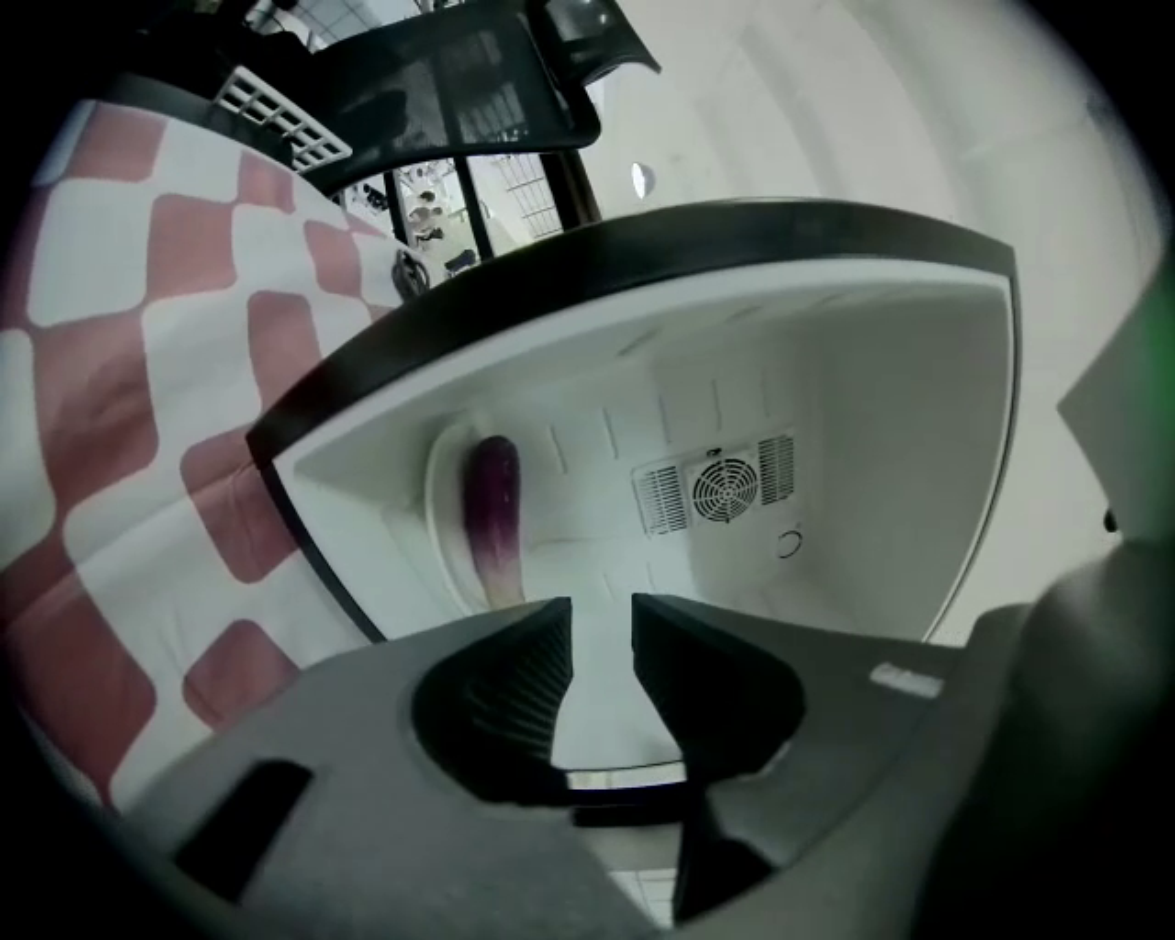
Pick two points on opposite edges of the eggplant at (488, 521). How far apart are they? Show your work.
Actual span ≈ 4.5 cm
Edges: (465, 522), (518, 520)
Span in pixels = √((518 - 465)² + (522 - 520)²) = 53 px
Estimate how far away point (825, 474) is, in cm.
28.7
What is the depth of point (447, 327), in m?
0.076
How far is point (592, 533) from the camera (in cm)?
35.2
